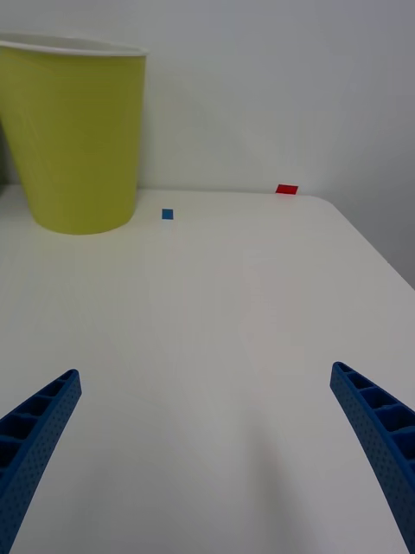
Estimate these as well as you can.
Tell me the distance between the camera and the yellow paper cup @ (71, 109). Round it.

about 38 centimetres

